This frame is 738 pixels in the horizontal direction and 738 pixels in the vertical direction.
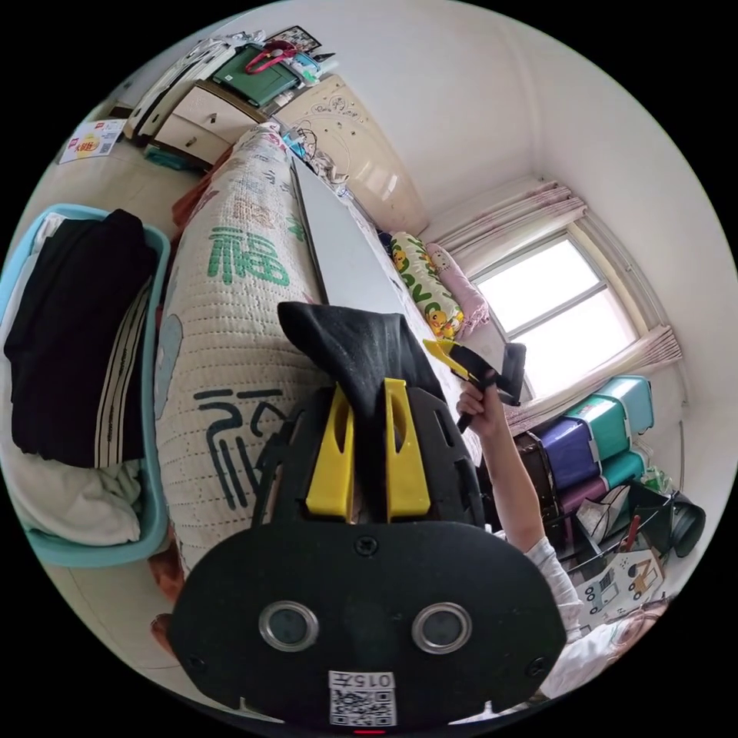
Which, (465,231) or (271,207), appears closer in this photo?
(271,207)

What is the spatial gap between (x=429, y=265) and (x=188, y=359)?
2250 millimetres

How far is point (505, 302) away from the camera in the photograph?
7.754ft

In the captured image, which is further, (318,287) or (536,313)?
(536,313)

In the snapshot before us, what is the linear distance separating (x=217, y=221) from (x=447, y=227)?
3.138m

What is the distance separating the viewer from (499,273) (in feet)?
7.840

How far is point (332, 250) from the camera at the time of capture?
45.0cm

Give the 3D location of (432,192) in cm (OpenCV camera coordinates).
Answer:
(80.1, -238.1, 213.1)

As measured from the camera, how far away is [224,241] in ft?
0.683

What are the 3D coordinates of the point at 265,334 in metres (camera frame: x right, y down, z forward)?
(-0.103, -0.041, 0.193)

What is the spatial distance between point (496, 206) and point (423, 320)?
228.8cm

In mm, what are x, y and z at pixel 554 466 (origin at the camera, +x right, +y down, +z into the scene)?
(1419, 697, 1207)

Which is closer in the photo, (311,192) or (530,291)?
(311,192)

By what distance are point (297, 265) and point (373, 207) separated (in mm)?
2584

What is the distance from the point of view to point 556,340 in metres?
1.989

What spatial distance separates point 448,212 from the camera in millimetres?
2443

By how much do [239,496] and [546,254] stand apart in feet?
11.802

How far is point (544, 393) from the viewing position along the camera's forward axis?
185.5 cm

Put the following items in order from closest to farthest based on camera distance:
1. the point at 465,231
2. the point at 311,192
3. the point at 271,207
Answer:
the point at 271,207 → the point at 311,192 → the point at 465,231

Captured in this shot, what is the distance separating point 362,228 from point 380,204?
4.075 feet

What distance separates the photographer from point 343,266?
1.512 feet

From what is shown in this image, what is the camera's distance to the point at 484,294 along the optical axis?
250.9 centimetres

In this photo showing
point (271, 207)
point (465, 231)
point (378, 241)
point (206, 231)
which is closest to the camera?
point (206, 231)
